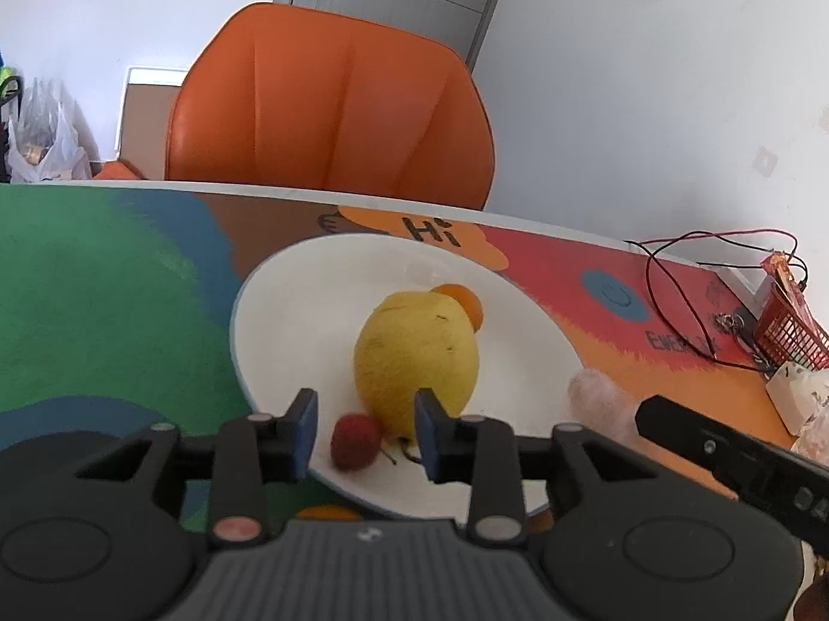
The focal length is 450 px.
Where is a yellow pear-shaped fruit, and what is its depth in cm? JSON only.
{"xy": [418, 341], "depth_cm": 19.1}
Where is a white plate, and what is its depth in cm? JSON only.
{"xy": [301, 308], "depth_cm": 24.8}
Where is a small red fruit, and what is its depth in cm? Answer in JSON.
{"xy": [354, 443], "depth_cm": 18.6}
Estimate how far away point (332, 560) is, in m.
0.053
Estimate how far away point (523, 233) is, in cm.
48.1
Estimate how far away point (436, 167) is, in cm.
64.2
